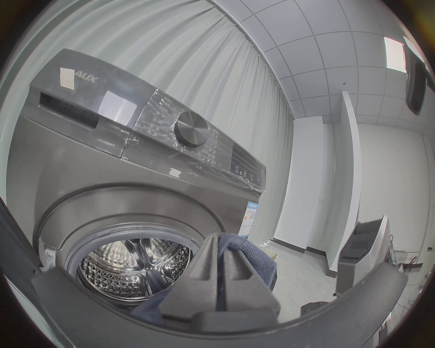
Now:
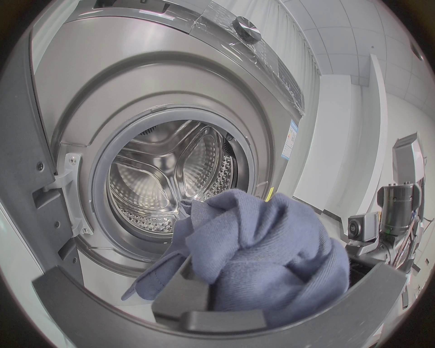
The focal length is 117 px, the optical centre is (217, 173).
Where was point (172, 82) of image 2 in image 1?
[115, 208]
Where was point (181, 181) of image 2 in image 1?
[148, 246]
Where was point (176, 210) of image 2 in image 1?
[143, 270]
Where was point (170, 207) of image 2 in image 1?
[138, 268]
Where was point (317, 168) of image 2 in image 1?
[295, 209]
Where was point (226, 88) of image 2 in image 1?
[168, 203]
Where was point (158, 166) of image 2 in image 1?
hidden
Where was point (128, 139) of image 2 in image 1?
[89, 253]
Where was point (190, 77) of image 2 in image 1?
[131, 202]
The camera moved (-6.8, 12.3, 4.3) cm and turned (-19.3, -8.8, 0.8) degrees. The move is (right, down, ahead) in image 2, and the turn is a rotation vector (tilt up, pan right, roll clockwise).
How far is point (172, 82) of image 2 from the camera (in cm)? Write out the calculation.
Match in image 1: (115, 208)
Lens distortion: too large to triangulate
Estimated depth ≈ 12.4 cm
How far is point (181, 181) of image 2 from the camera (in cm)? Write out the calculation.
Match in image 1: (148, 246)
Lens distortion: too large to triangulate
Estimated depth ≈ 49.0 cm
